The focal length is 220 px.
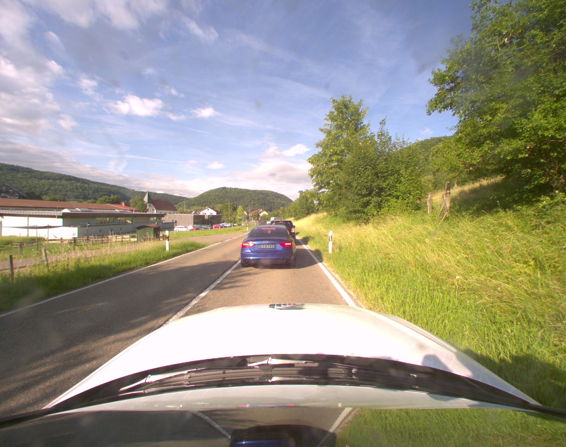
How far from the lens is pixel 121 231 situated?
178ft

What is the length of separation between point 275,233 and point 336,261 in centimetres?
235

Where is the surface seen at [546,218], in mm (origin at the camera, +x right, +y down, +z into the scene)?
(6229, -115, 5209)

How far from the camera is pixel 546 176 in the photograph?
6.04 metres

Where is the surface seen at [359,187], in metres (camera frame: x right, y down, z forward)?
(5.68, -2.65, 16.39)

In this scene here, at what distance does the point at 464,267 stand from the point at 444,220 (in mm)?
5159

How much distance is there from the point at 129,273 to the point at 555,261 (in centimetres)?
968

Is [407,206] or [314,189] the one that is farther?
[314,189]

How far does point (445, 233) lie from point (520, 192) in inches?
104

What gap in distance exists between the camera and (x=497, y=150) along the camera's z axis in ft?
17.1

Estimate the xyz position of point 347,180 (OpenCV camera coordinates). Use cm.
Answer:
(504, -332, 1731)

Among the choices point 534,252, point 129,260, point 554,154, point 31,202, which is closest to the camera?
point 534,252

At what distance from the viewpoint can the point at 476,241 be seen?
5353 millimetres

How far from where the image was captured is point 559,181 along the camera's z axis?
565cm

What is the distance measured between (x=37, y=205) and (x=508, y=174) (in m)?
83.3

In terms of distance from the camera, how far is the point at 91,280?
571 cm

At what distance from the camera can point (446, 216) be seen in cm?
937

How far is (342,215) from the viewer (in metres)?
21.0

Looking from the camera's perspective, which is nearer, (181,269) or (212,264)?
(181,269)

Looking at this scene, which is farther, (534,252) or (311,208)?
(311,208)

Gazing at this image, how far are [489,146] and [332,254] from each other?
18.4ft

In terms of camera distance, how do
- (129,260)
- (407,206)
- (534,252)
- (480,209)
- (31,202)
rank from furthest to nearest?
1. (31,202)
2. (407,206)
3. (480,209)
4. (129,260)
5. (534,252)

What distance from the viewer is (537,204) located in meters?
5.43
